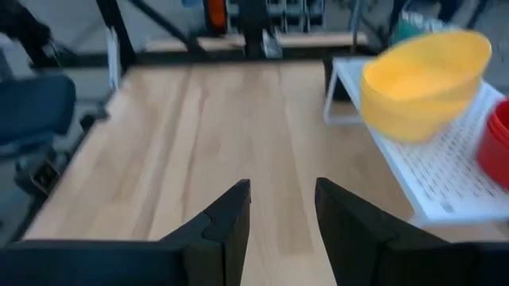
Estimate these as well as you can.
<question>The gripper should point straight at the glossy yellow round mini bowl at (421, 79). How far must it move in each in-plane direction? Use cm.</question>
<answer>right 18.9 and up 2.1</answer>
<question>What's the approach-axis offset to the glossy yellow round mini bowl at (421, 79) from the fingertips? Use cm. Number only.</question>
<answer>22.1</answer>
<question>Which way is the red bowl at (491, 156), left or right of the gripper jaws?</question>
<answer>right</answer>
